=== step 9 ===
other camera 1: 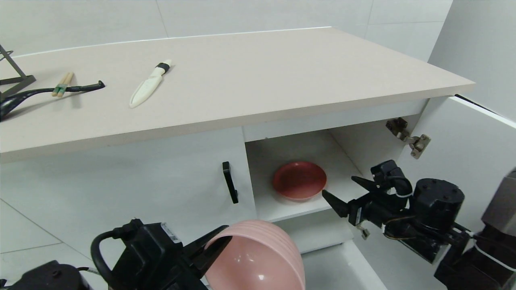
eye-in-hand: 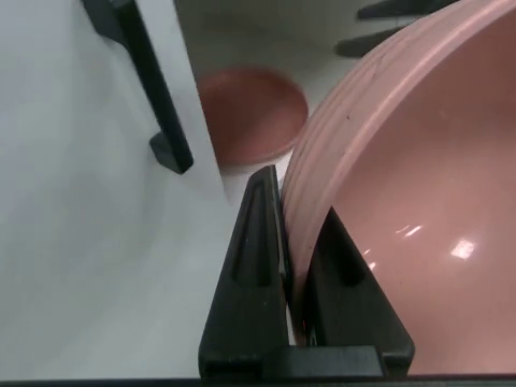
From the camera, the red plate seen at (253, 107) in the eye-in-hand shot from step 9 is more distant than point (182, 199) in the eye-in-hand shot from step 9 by 215 millimetres.
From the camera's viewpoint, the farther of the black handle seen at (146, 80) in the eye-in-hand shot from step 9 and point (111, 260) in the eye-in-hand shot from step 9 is point (111, 260) in the eye-in-hand shot from step 9.
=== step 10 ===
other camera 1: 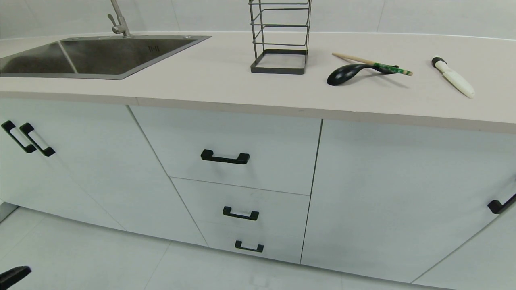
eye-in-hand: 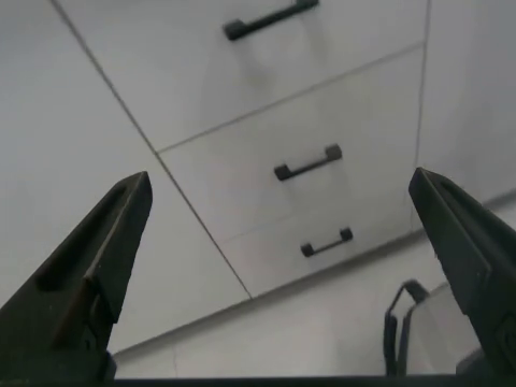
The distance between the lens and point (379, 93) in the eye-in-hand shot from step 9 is 75 millimetres.
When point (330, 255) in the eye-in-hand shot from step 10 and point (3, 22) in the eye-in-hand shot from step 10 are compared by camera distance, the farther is point (330, 255) in the eye-in-hand shot from step 10.
